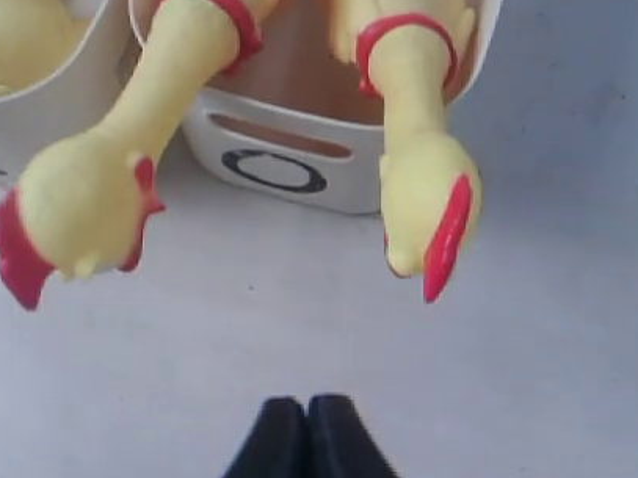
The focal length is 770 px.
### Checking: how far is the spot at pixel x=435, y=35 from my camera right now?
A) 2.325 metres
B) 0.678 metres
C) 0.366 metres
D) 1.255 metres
C) 0.366 metres

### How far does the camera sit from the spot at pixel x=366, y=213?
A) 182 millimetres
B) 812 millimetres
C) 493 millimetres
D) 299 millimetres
C) 493 millimetres

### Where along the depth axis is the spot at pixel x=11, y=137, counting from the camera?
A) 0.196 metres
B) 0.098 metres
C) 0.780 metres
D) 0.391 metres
D) 0.391 metres

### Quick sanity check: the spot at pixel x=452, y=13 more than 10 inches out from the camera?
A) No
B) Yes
B) Yes

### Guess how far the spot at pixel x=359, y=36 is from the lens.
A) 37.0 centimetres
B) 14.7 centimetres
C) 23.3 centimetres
A) 37.0 centimetres

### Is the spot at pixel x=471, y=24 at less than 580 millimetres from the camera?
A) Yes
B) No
A) Yes

